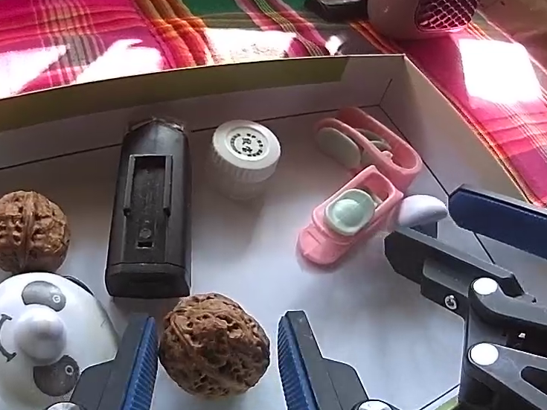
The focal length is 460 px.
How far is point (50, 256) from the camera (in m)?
0.134
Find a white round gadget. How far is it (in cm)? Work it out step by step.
Location: (246, 151)
Endpoints: (242, 198), (248, 121)
Span in pixels = √((248 − 242)² + (198 − 121)²) = 77 px
True span ≈ 3.1 cm
Depth = focal length × true span / span in pixels = 460 × 3.1 / 77 = 18.5 cm
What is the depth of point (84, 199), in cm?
16.9
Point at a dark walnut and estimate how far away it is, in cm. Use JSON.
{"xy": [213, 349], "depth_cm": 11.6}
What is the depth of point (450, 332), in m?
0.159
